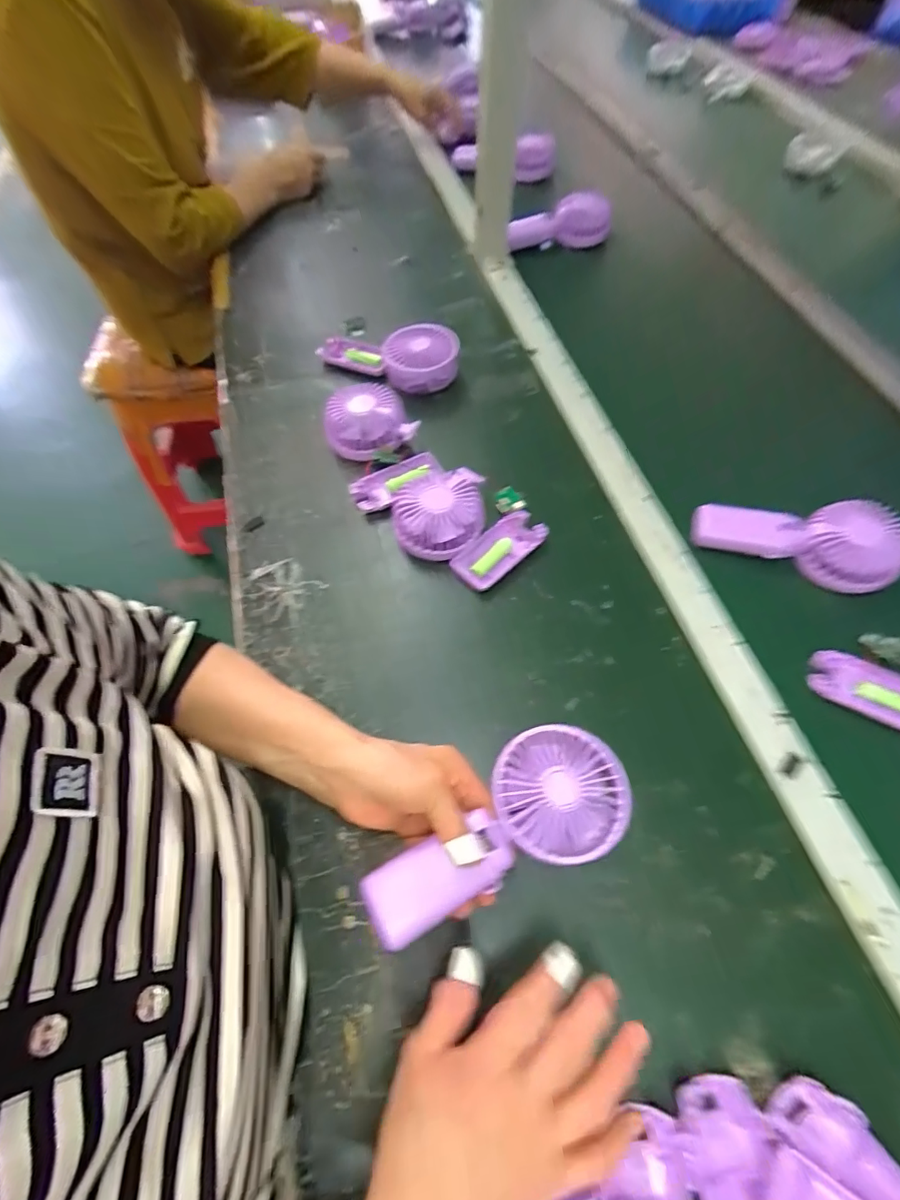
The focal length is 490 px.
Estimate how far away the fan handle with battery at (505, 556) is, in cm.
47.7
